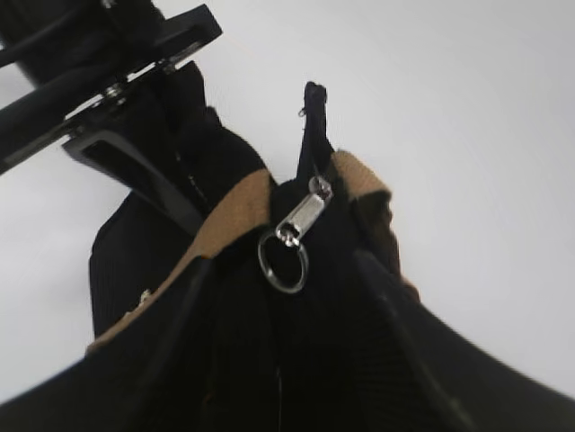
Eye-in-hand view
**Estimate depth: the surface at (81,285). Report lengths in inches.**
11.6

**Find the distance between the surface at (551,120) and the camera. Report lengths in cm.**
52.6

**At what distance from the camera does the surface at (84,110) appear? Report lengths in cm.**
18.5

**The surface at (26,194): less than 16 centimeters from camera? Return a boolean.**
False

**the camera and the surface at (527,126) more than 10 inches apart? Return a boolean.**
True

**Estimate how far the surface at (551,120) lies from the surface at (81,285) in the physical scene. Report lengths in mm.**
526

